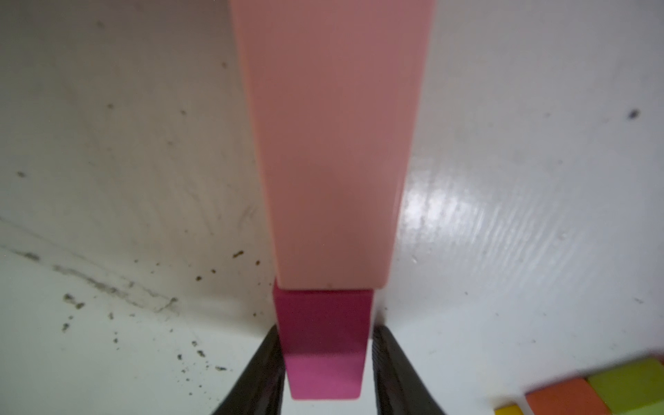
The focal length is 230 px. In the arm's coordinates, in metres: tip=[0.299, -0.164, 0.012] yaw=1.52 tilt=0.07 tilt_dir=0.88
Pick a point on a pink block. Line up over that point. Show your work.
Pink block: at (323, 320)
Going straight down, the gripper lands at: (331, 337)
Error right in the image ≈ -0.002 m
Error up in the image ≈ 0.029 m
Image right, in the arm's axes = (cos(yaw), sin(yaw)) = (cos(1.52), sin(1.52)) = (0.051, 0.999)
Image up, in the arm's axes = (-sin(yaw), cos(yaw)) = (-0.999, 0.051)
Move = error right × image right + error up × image up = -0.002 × (0.051, 0.999) + 0.029 × (-0.999, 0.051) = (-0.029, -0.001) m
New position = tip + move = (0.299, -0.164) + (-0.029, -0.001) = (0.270, -0.165) m
Length of the move = √((-0.029)² + (-0.001)²) = 0.029 m
Lined up already (within 0.02 m)? 0.029 ≥ 0.02, so no
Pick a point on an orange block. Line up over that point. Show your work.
Orange block: at (570, 398)
Going straight down, the gripper lands at: (331, 337)
Error right in the image ≈ 0.121 m
Error up in the image ≈ -0.046 m
Image right, in the arm's axes = (cos(yaw), sin(yaw)) = (cos(1.52), sin(1.52)) = (0.051, 0.999)
Image up, in the arm's axes = (-sin(yaw), cos(yaw)) = (-0.999, 0.051)
Move = error right × image right + error up × image up = 0.121 × (0.051, 0.999) + (-0.046) × (-0.999, 0.051) = (0.052, 0.119) m
New position = tip + move = (0.299, -0.164) + (0.052, 0.119) = (0.351, -0.045) m
Length of the move = √(0.052² + 0.119²) = 0.130 m
Lined up already (within 0.02 m)? 0.130 ≥ 0.02, so no
